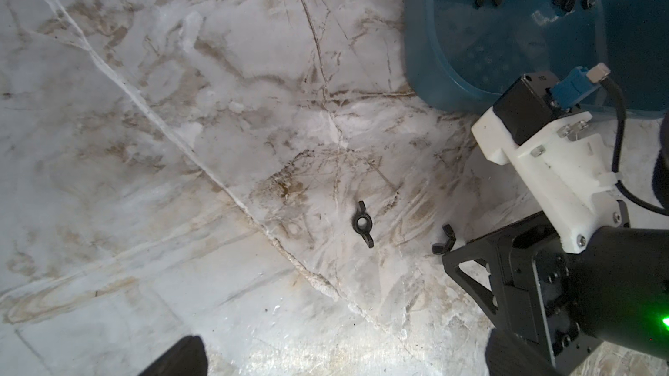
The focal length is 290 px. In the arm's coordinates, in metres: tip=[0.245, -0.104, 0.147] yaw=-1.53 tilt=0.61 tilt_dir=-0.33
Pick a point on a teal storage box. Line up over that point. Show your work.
Teal storage box: at (611, 25)
Where the gripper would land: (303, 269)
Gap right in the picture ~ 0.302 m
Gap up in the picture ~ 0.215 m
Picture right, in the arm's axes = (cos(yaw), sin(yaw)) = (cos(-1.53), sin(-1.53)) = (0.041, -0.999)
Picture up, in the arm's axes = (-sin(yaw), cos(yaw)) = (0.999, 0.041)
Move = gap right * picture right + gap up * picture up = 0.302 * (0.041, -0.999) + 0.215 * (0.999, 0.041) = (0.227, -0.293) m
Target = tip + move = (0.245, -0.104) + (0.227, -0.293) = (0.472, -0.397) m
Distance to move = sqrt(0.227**2 + (-0.293)**2) = 0.371 m
Lined up to begin with (within 0.02 m)? 0.371 >= 0.02, so no
